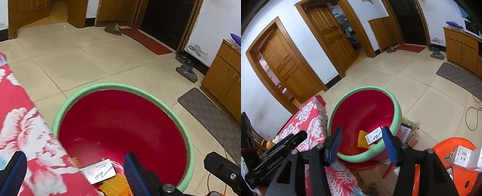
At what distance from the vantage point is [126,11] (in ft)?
7.857

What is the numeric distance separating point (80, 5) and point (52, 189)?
2148mm

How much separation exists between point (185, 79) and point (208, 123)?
62.2cm

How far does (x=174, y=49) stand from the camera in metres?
2.421

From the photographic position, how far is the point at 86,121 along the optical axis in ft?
1.166

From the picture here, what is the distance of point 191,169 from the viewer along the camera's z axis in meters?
0.240

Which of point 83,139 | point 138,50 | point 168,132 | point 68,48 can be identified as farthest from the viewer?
point 138,50

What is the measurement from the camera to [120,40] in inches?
81.16

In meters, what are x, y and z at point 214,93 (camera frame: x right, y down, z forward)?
(0.983, -0.057, 1.590)

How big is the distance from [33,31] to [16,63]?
2.318 feet

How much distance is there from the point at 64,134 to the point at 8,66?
0.569 ft

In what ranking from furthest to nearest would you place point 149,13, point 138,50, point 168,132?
1. point 149,13
2. point 138,50
3. point 168,132

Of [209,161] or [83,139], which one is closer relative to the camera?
[209,161]

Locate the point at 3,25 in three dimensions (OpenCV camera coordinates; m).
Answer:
(-1.075, -0.739, 1.278)

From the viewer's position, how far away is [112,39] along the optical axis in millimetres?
1983

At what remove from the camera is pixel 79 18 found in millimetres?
1978

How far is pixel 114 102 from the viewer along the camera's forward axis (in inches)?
14.30

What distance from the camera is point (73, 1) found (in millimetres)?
1914

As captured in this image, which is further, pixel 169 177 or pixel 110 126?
pixel 110 126

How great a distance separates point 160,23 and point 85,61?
1615mm

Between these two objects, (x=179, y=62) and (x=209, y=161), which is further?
(x=179, y=62)

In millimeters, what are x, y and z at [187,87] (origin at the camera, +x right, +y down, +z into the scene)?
(684, -113, 1655)

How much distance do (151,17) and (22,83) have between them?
7.306 feet
